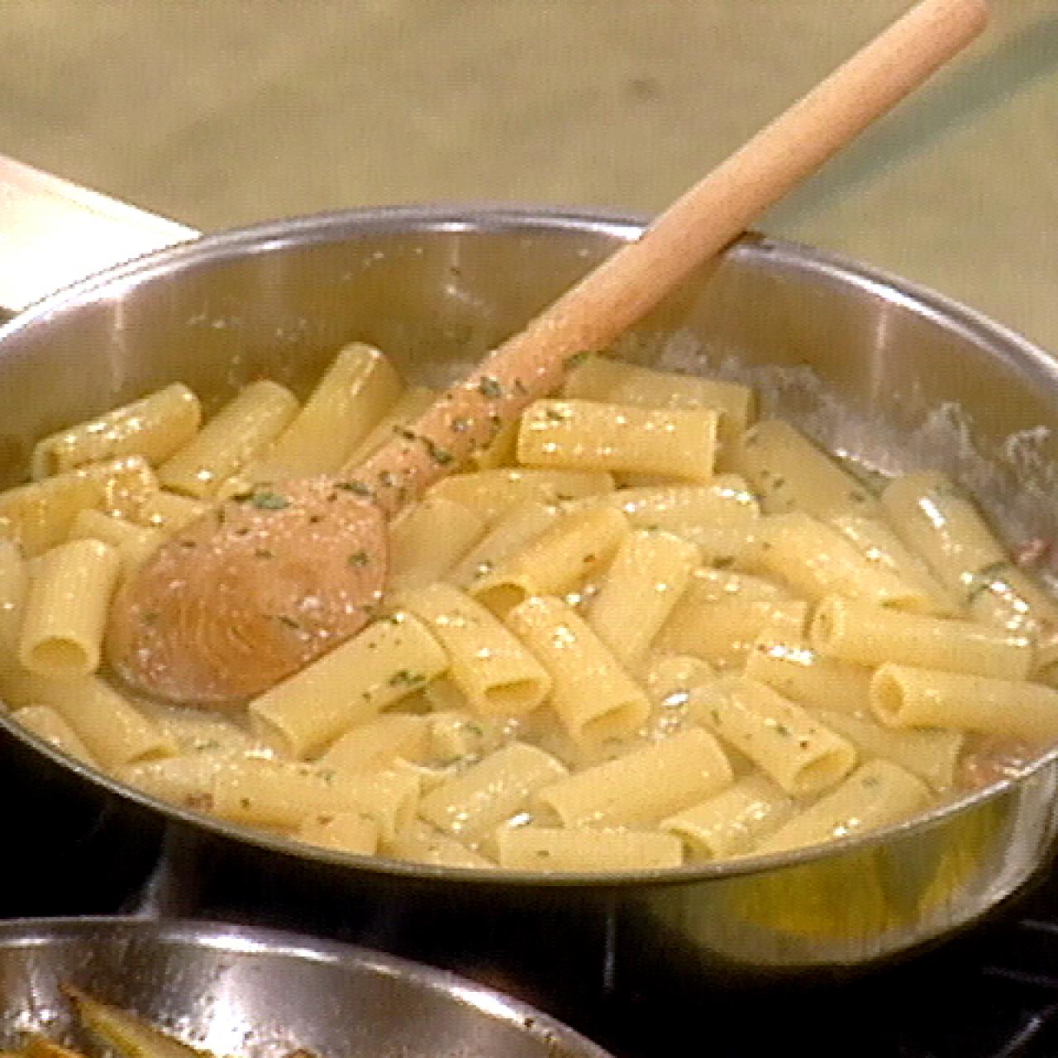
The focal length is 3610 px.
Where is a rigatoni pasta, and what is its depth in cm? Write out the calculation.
Location: (123, 433)
Edge pixels: (30, 464), (201, 407)
Size in the image = √((201 - 30)² + (464 - 407)²) = 180 px
Actual size ≈ 4.4 cm
Distance = focal length · actual size / size in the image = 3610 · 4.4 / 180 = 88.2 cm
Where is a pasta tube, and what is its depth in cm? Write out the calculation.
Location: (917, 640)
Edge pixels: (812, 623), (1031, 660)
Size in the image = √((1031 - 812)² + (660 - 623)²) = 222 px
Actual size ≈ 5.0 cm
Distance = focal length · actual size / size in the image = 3610 · 5.0 / 222 = 81.3 cm
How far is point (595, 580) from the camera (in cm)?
84.4
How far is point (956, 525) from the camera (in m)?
0.873
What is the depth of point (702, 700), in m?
0.806
